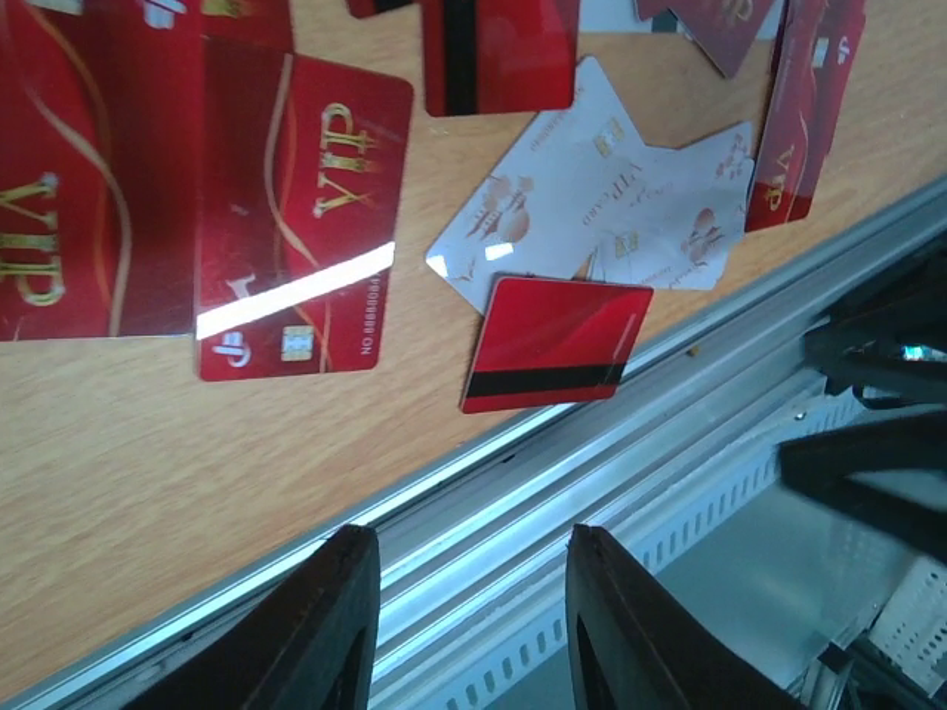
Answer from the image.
**If you slide a card upward over the picture from the bottom, which of the white VIP card at 580,163 or the thin red credit card at 497,55 disappears sooner?**
the white VIP card

**Sorting the white VIP card at 580,163 and the thin red credit card at 497,55 by pixel row counted from the top, largest first, which ends up first in the list: the white VIP card at 580,163 or the thin red credit card at 497,55?**
the white VIP card

